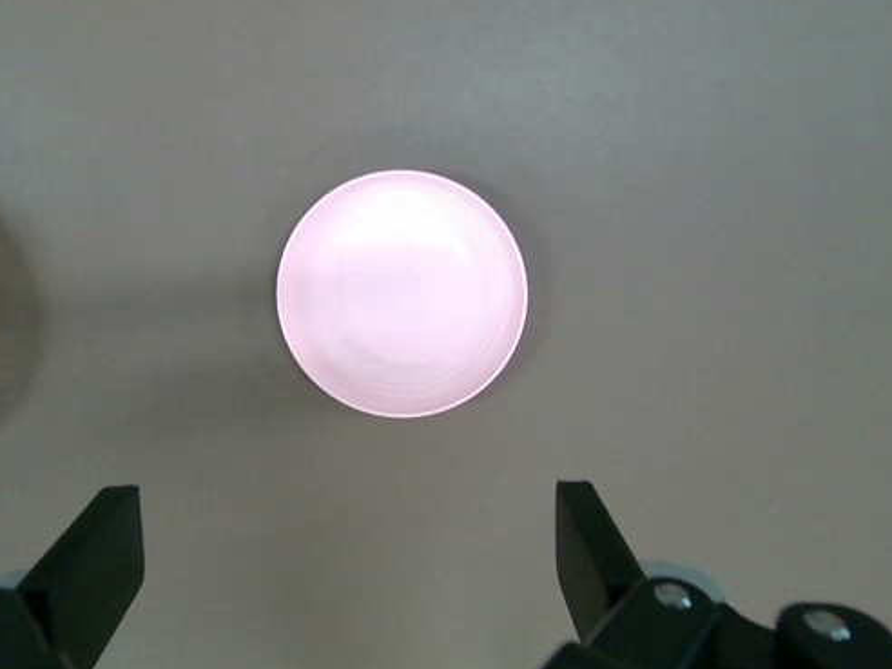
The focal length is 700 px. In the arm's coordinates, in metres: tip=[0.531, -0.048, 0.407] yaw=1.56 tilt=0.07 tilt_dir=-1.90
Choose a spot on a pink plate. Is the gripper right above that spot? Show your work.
Pink plate: at (401, 294)
Where the gripper would land: (409, 266)
Error right in the picture ≈ -0.007 m
Error up in the picture ≈ -0.023 m
Picture right, in the arm's axes = (cos(yaw), sin(yaw)) = (cos(1.56), sin(1.56)) = (0.011, 1.000)
Picture up, in the arm's axes = (-sin(yaw), cos(yaw)) = (-1.000, 0.011)
Move = error right × picture right + error up × picture up = -0.007 × (0.011, 1.000) + (-0.023) × (-1.000, 0.011) = (0.023, -0.007) m
New position = tip + move = (0.531, -0.048) + (0.023, -0.007) = (0.554, -0.055) m
Distance to move = √(0.023² + (-0.007)²) = 0.024 m
Lined up (within 0.02 m)? 0.024 ≥ 0.02, so no
